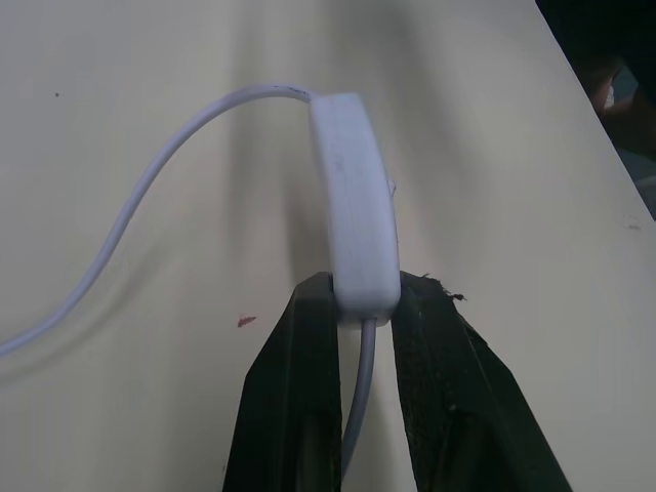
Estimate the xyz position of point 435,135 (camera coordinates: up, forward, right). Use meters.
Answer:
(0.052, 0.187, 0.050)

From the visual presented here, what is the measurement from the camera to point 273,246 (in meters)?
0.16

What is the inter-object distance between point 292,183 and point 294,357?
0.12 m

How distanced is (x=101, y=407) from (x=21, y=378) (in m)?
0.03

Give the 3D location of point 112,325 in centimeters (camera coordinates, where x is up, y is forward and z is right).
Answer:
(-2.8, 14.3, -7.7)

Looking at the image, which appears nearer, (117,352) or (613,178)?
(117,352)

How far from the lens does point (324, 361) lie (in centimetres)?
6.6

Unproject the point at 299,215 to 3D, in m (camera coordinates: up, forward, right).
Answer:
(0.013, 0.166, -0.012)

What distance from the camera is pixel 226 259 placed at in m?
0.16

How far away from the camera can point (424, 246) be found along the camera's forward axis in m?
0.16

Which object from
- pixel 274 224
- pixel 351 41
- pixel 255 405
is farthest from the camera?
pixel 351 41

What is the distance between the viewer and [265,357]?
0.227 ft

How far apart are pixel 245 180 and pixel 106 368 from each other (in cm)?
9.0

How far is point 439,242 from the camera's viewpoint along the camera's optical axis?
159 millimetres

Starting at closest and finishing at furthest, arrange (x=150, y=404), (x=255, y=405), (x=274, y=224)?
(x=255, y=405), (x=150, y=404), (x=274, y=224)

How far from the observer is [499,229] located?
0.532 feet

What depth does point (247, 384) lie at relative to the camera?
6.6cm

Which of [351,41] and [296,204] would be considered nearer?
[296,204]

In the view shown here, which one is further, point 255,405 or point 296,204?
point 296,204

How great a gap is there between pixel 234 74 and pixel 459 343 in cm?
19.0

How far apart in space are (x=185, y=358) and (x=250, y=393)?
82mm

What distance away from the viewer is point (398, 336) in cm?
8.2

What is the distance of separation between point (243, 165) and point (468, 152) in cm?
10.1
